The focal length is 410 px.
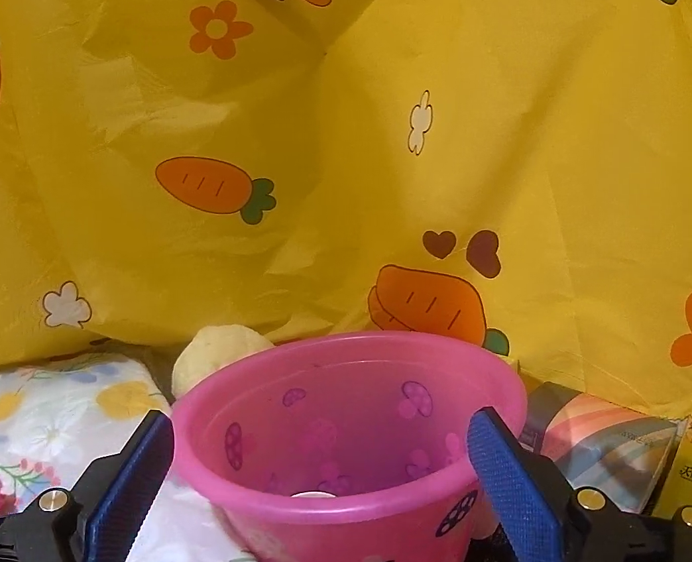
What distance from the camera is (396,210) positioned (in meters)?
0.467

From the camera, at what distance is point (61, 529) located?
0.173 feet

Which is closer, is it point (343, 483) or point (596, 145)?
point (596, 145)

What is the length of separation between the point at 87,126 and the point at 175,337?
1.049 feet

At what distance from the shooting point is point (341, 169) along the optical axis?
55.1cm

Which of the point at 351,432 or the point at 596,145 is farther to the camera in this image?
the point at 351,432

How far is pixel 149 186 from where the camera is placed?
50.7 cm

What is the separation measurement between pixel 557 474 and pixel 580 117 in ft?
1.029

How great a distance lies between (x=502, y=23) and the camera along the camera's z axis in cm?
30.4

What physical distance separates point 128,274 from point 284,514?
42.4cm

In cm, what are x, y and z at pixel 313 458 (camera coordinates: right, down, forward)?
(-3.1, 17.4, 37.4)

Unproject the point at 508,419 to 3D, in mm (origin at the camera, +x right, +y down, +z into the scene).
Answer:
(93, 76, 208)

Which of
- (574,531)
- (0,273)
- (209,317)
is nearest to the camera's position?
(574,531)

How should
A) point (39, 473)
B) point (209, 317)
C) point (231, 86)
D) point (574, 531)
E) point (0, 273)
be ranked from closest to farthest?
point (574, 531)
point (39, 473)
point (0, 273)
point (231, 86)
point (209, 317)

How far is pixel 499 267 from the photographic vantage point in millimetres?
406

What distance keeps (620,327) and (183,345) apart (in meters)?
0.525

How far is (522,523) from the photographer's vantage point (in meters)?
0.073

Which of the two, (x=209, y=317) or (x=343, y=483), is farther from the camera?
(x=209, y=317)

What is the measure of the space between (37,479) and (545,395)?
1.569ft

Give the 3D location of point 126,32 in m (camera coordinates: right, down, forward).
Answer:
(-0.285, -0.344, 0.420)

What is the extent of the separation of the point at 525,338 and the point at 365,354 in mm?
170

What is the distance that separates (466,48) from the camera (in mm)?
345

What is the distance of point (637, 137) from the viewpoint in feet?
0.811
